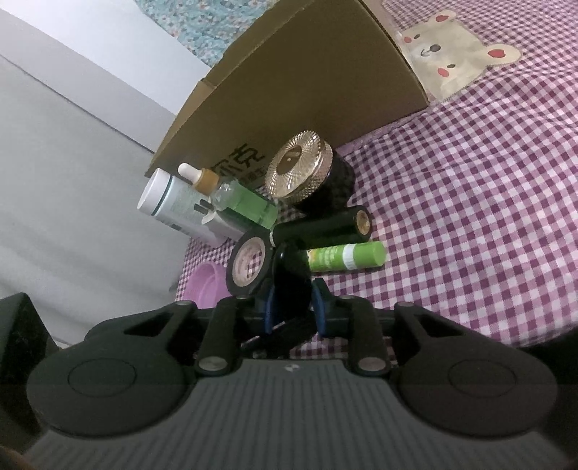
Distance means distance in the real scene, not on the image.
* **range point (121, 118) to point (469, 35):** 1.32 m
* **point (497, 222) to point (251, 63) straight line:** 0.18 m
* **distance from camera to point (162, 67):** 1.03 m
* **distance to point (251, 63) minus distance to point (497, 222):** 0.05 m
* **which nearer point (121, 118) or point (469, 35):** point (469, 35)
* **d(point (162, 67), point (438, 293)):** 1.40 m
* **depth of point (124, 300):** 0.98 m
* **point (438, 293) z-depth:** 0.12 m
